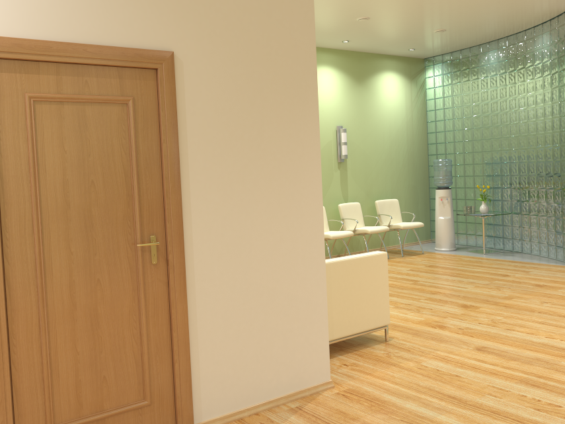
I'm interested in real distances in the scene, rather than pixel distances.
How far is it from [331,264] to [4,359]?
8.07 feet

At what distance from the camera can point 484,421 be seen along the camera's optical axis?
334 cm

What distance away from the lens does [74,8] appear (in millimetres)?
2827

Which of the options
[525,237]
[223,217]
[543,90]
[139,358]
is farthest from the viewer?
[525,237]

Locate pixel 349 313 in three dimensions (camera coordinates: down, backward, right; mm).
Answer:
(791, -4599, 518)

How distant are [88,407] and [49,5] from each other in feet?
6.51

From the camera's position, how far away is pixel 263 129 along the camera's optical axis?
11.6ft

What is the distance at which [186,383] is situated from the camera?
325 centimetres

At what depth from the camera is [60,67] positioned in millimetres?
2806

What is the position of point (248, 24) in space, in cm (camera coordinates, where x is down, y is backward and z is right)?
(-112, -345, -20)

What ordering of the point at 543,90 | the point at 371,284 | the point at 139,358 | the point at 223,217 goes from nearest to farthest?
the point at 139,358 < the point at 223,217 < the point at 371,284 < the point at 543,90

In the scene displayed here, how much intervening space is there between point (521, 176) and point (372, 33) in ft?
10.4

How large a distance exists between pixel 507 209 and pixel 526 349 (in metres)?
5.27

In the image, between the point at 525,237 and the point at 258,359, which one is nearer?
the point at 258,359

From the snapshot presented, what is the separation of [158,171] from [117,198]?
0.89 feet

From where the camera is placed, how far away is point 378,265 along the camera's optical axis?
15.7ft

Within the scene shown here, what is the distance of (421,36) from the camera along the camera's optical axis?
8.75 meters

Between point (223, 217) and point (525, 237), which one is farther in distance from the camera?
point (525, 237)

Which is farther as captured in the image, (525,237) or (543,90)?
(525,237)

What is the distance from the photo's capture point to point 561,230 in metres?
8.24

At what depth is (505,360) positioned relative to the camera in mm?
4316

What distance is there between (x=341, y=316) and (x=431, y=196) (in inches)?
265

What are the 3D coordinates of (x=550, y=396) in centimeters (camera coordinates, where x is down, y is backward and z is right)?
(112, -364, 163)
